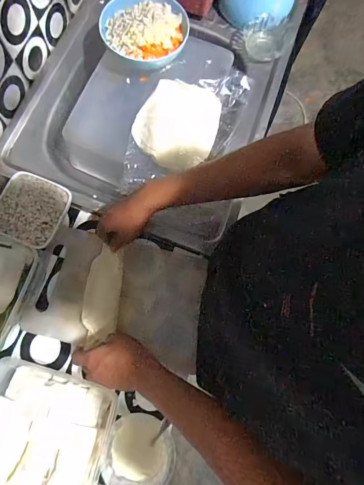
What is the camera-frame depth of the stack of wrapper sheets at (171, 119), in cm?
65.5
